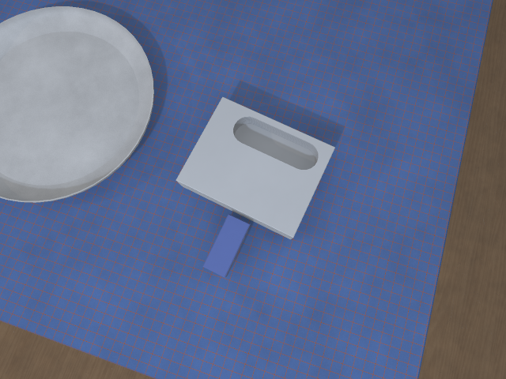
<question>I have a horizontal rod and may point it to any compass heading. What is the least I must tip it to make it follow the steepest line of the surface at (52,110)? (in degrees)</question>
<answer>0 deg</answer>
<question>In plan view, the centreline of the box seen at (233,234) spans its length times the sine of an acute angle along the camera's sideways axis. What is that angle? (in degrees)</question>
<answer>29 deg</answer>
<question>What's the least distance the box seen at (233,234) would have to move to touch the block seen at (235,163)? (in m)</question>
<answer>0.005 m</answer>
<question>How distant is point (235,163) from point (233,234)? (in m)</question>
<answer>0.065 m</answer>
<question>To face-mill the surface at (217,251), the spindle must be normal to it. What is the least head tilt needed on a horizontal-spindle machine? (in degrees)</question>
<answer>90 deg</answer>
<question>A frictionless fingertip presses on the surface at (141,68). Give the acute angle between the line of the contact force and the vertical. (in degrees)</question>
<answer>25 deg</answer>
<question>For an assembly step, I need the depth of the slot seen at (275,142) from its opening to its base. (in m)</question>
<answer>0.017 m</answer>
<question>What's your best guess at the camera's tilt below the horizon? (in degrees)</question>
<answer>78 deg</answer>
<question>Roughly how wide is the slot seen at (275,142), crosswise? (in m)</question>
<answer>0.028 m</answer>
